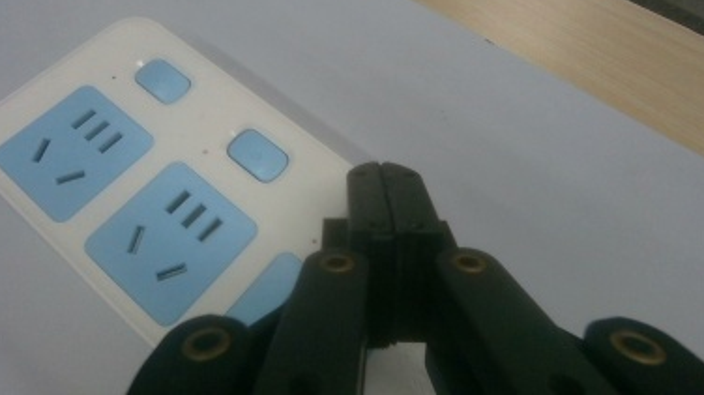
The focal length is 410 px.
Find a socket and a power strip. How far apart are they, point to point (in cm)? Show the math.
Socket: pixel (81, 145), depth ≈ 12.1 cm
Power strip: pixel (176, 188), depth ≈ 11.6 cm
Offset across the image ≈ 3.3 cm
Depth offset = 12.1 − 11.6 = 0.5 cm
Straight-line distance = √(offset across the image² + depth offset²) = √(3.3² + 0.5²) = 3.3 cm
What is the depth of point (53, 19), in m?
0.178
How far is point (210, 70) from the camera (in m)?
0.135
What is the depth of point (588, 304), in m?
0.137
